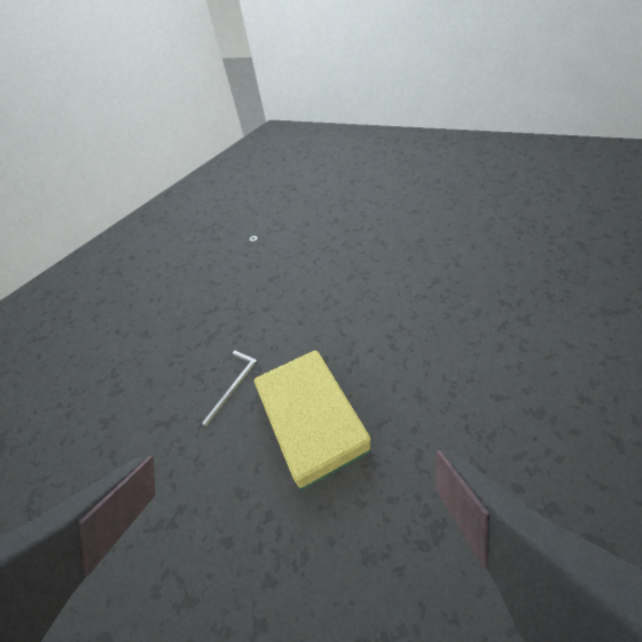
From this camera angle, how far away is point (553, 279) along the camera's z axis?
14.22 inches

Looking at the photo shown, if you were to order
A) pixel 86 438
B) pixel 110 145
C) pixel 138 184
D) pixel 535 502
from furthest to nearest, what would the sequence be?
pixel 138 184, pixel 110 145, pixel 86 438, pixel 535 502

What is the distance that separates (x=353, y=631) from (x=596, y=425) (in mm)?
227

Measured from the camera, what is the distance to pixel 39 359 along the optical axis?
377 mm

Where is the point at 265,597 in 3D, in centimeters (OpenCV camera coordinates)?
(-3.6, 17.7, 21.2)

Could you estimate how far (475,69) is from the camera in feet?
1.89

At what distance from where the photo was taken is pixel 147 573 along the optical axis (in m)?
0.23

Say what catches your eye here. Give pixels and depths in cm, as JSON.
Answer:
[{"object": "hex key", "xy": [233, 386], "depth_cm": 31.5}, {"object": "sponge", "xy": [312, 420], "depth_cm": 25.9}]

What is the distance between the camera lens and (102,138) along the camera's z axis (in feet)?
2.04

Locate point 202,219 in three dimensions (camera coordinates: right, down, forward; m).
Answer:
(-0.194, -0.166, 0.542)

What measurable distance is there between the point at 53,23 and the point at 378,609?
847mm

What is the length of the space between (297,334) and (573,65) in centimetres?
61.0

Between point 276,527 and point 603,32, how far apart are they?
2.482 ft

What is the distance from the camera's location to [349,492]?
24.7 centimetres

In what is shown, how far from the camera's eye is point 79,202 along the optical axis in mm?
619

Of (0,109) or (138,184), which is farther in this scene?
(138,184)

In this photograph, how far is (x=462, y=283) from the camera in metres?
0.37

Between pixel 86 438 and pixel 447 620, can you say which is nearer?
pixel 447 620
